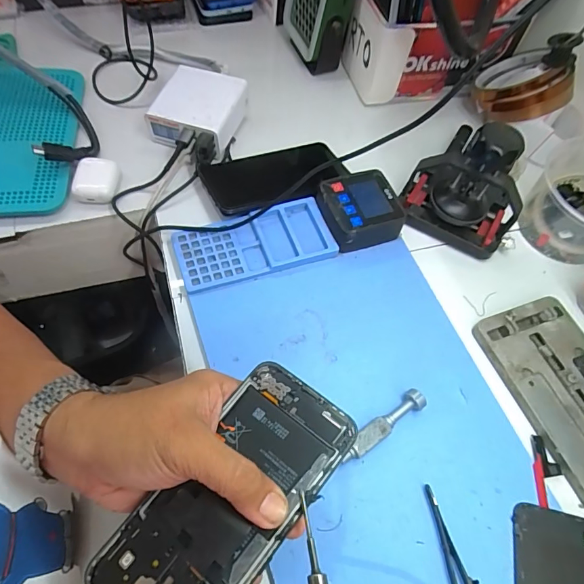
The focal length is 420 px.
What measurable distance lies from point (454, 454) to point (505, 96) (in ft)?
1.287

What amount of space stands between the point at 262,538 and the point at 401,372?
0.194 meters

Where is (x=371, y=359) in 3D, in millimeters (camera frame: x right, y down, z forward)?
(68, 60, 363)

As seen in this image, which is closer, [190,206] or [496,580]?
[496,580]

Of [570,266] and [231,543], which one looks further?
[570,266]

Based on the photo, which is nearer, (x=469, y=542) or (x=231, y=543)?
(x=231, y=543)

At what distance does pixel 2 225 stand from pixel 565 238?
0.576m

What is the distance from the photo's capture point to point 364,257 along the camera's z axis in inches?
16.55

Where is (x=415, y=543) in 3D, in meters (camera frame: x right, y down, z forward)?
(0.088, 0.183, 0.293)

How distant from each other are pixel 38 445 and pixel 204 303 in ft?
0.596

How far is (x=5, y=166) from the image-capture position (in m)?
0.439

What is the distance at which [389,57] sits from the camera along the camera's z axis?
50.6 cm

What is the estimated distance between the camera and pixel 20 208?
40.8cm

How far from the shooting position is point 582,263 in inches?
17.64

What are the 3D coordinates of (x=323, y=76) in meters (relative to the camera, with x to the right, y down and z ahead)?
(0.038, -0.280, 0.576)

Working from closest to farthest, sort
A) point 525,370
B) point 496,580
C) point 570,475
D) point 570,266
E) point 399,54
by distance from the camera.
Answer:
point 496,580
point 570,475
point 525,370
point 570,266
point 399,54

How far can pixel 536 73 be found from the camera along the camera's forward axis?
0.487 m

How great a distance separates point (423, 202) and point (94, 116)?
1.294ft

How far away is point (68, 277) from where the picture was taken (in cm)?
48.8

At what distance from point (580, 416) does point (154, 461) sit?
342mm

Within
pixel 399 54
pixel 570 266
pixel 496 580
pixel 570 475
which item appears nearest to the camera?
pixel 496 580

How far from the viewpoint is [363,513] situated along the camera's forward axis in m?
0.300

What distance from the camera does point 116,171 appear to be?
43.8 cm
